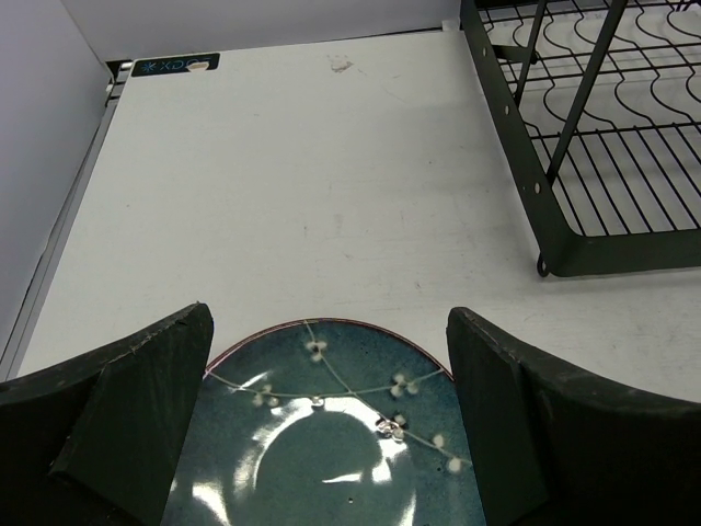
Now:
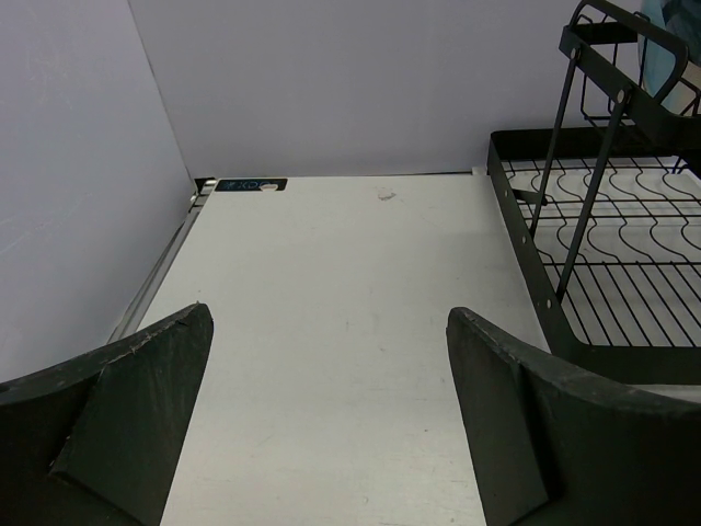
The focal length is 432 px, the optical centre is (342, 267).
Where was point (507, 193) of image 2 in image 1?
[486, 51]
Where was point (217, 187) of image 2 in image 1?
[134, 72]
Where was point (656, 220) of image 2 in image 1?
[658, 73]
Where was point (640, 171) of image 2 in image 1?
[641, 11]
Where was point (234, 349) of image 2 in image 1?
[178, 271]
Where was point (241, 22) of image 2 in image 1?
out of view
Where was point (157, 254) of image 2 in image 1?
[75, 163]
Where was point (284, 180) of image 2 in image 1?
[215, 55]
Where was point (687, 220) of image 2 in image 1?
[693, 70]
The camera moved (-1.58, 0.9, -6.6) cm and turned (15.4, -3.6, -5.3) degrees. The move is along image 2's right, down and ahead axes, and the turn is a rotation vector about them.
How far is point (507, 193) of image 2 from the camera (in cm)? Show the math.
Same point in image 1: (486, 51)
Lens distortion: small
Without the rotation = (486, 51) rotated by (-15.4, 3.6, 5.3) degrees = (516, 192)
Shift in x = 516 - 507 = 9 px, too small to triangulate
Estimated depth ≈ 52.8 cm
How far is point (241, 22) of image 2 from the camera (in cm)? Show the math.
Same point in image 1: out of view, so can't triangulate
Estimated depth ≈ 55.1 cm
